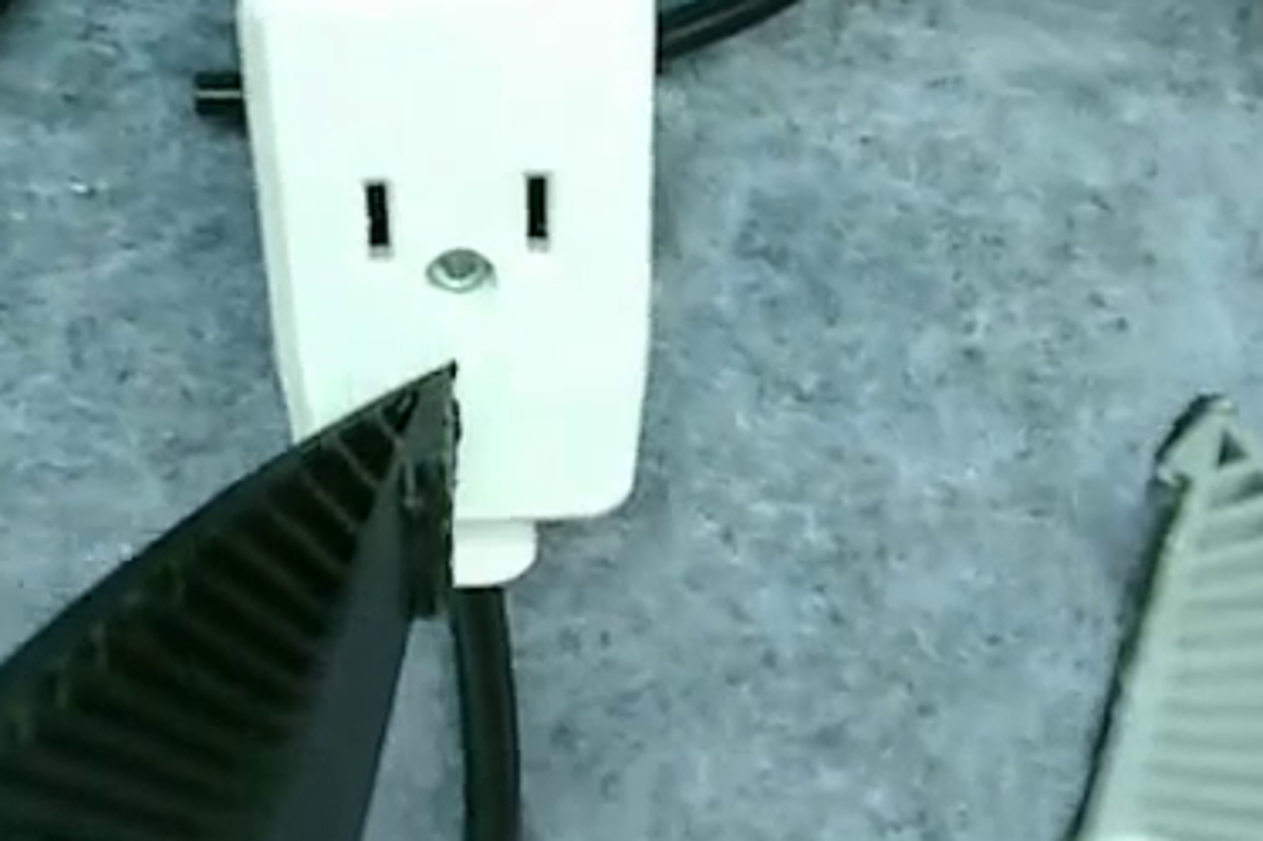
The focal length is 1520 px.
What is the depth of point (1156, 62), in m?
0.137
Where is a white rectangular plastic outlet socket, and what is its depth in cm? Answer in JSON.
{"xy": [450, 194], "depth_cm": 11.6}
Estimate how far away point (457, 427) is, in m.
0.125
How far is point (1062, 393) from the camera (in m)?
0.143
